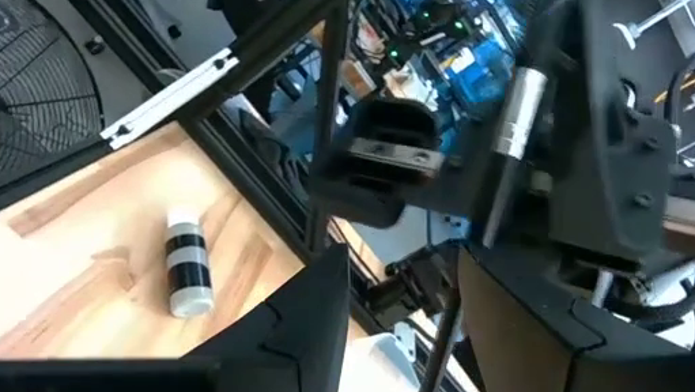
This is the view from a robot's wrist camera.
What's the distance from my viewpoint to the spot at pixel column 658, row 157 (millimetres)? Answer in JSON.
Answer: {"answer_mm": 135}
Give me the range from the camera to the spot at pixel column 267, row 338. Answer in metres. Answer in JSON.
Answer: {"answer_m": 0.064}
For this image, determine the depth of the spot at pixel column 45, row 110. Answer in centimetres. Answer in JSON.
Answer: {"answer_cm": 89.7}
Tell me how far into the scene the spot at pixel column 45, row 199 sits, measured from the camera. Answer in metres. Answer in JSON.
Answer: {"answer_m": 0.338}
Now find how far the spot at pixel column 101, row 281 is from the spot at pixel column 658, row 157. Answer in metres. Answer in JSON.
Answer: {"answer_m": 0.356}
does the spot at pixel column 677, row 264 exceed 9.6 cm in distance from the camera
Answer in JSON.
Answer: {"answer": true}
